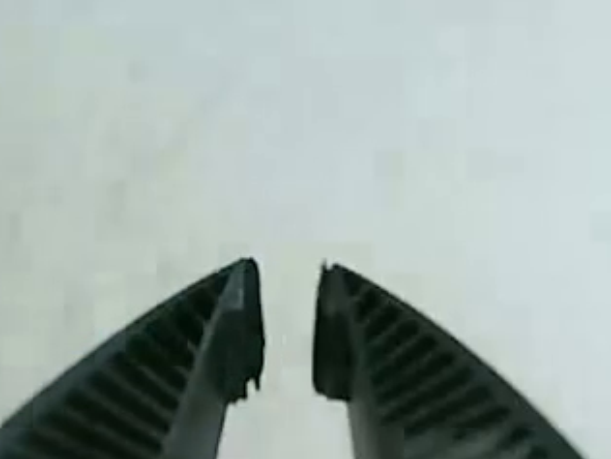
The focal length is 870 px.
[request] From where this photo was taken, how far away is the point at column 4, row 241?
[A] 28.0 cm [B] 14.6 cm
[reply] A
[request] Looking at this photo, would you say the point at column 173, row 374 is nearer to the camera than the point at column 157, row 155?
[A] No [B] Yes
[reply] B
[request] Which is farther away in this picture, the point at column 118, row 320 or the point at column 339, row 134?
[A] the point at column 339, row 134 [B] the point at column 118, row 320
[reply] A
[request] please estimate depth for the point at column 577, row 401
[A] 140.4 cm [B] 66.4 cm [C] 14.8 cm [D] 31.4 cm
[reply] D
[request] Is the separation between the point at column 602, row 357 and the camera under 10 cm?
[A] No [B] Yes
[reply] A
